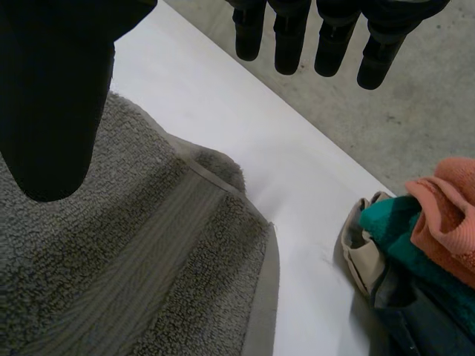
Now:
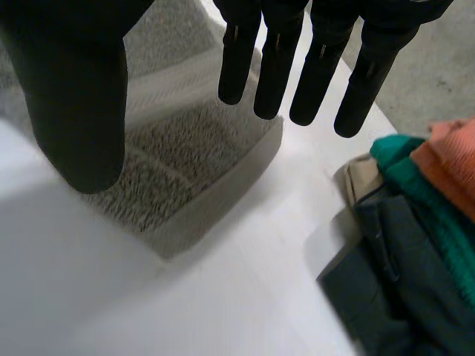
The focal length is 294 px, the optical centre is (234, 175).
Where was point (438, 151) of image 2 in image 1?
[444, 245]
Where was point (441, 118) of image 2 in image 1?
[399, 149]
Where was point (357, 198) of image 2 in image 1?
[368, 288]
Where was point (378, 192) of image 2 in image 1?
[385, 276]
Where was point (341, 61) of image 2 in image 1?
[295, 113]
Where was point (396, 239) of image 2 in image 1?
[430, 344]
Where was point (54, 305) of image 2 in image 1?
out of view
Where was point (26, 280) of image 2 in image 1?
out of view
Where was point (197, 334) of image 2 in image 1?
out of view
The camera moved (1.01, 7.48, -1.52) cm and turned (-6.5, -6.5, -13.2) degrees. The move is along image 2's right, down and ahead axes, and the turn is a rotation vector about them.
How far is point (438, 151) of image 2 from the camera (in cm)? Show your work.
Match in image 1: (444, 245)
Lens distortion: small
Corrected for the turn = (444, 245) rotated by (6.5, 6.5, 13.2) degrees = (471, 268)
Disparity in y = 268 - 151 = 117 px
Pixels from centre = 268 - 175 = 93 px
Depth = (focal length × move down - pixels from centre × move ahead) / disparity = (294 × 7.48 - 93 × (-1.52)) / 117 = (2199.12 - (-141.36)) / 117 = 2340.48 / 117 = 20.0 cm
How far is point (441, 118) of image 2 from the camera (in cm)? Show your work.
Match in image 1: (399, 149)
Lens distortion: small
Corrected for the turn = (399, 149) rotated by (6.5, 6.5, 13.2) degrees = (453, 158)
Disparity in y = 158 - 118 = 40 px
Pixels from centre = 158 - 175 = -17 px
Depth = (focal length × move down - pixels from centre × move ahead) / disparity = (294 × 7.48 - (-17) × (-1.52)) / 40 = (2199.12 - 25.84) / 40 = 2173.28 / 40 = 54.3 cm
